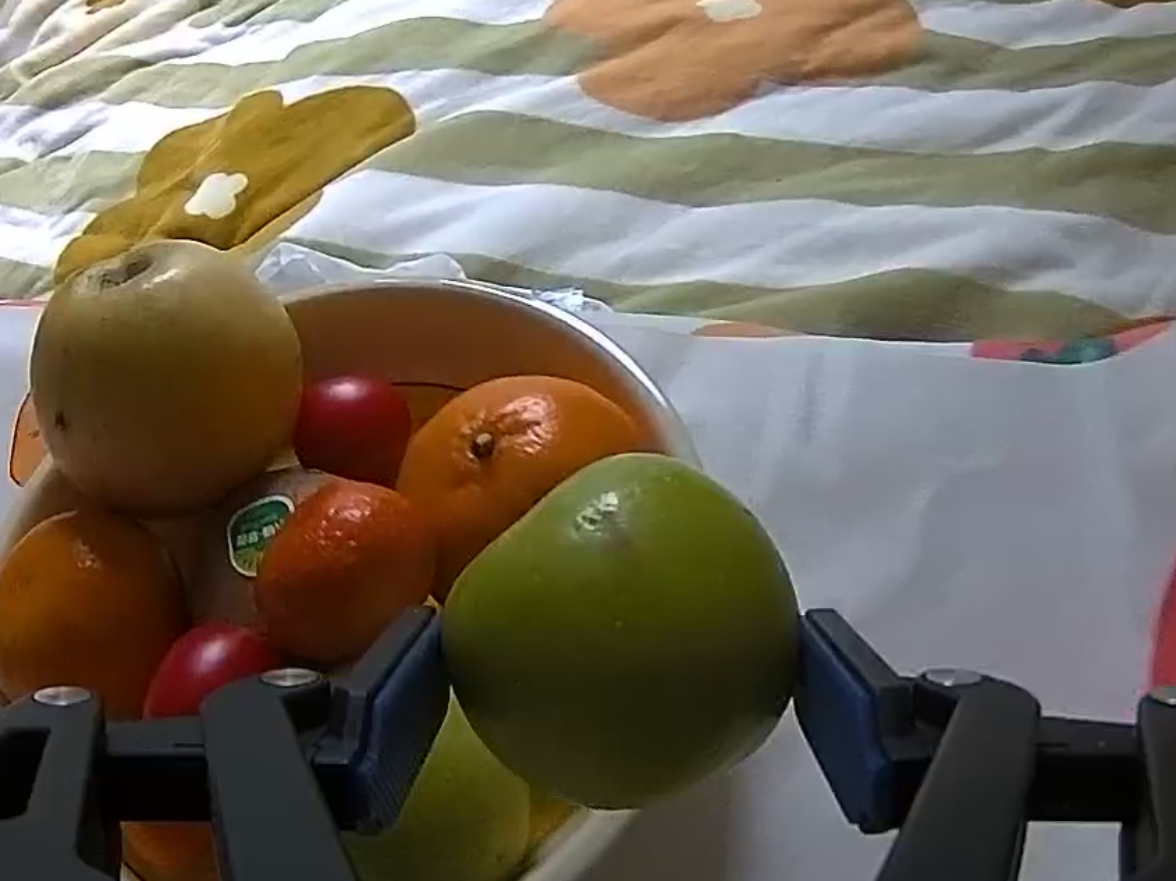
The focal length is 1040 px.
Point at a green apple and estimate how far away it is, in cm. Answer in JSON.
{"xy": [625, 636], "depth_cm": 12.0}
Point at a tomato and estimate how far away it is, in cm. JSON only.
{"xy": [355, 423], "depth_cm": 27.3}
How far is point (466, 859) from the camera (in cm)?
17.8
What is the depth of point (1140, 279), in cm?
52.0
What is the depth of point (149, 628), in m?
0.224
